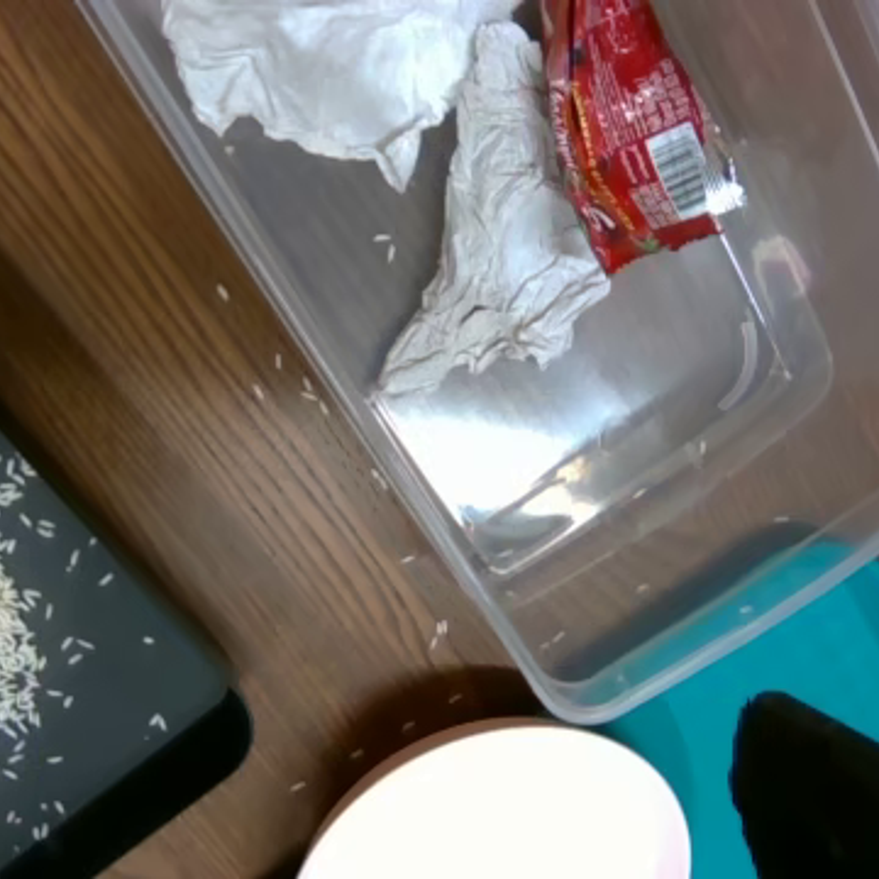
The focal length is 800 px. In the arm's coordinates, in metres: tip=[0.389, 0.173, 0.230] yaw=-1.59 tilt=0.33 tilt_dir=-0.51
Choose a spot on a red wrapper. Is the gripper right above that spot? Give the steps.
Red wrapper: pixel (645, 169)
Going straight down, the gripper lands at: (265, 427)
Offset right in the image: about 0.134 m
Offset up in the image: about 0.099 m
Image right, in the arm's axes = (cos(yaw), sin(yaw)) = (cos(-1.59), sin(-1.59)) = (-0.019, -1.000)
Image up, in the arm's axes = (-sin(yaw), cos(yaw)) = (1.000, -0.019)
Move = offset right * image right + offset up * image up = 0.134 * (-0.019, -1.000) + 0.099 * (1.000, -0.019) = (0.096, -0.136) m
Goal = tip + move = (0.389, 0.173) + (0.096, -0.136) = (0.485, 0.037) m
Length of the move = sqrt(0.096^2 + (-0.136)^2) = 0.166 m
Lined up (within 0.02 m)? 0.166 >= 0.02, so no
